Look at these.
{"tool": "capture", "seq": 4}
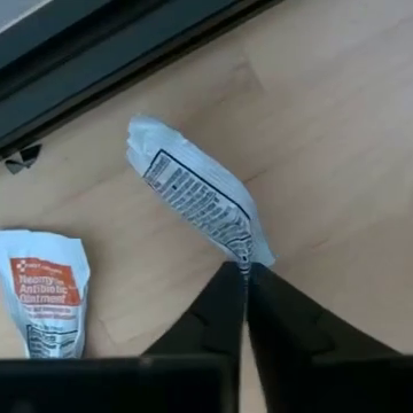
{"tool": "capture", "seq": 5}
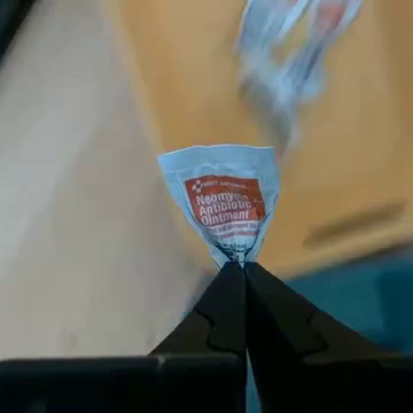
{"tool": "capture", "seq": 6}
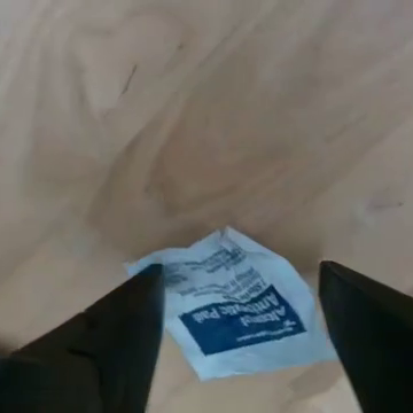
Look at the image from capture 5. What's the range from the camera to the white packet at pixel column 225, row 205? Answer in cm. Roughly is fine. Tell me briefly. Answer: Roughly 11 centimeters.
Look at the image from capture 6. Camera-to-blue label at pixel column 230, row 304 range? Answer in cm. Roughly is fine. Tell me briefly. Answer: Approximately 11 centimeters.
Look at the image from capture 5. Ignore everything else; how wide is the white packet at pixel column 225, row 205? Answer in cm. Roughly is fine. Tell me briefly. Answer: Around 3 centimeters across.
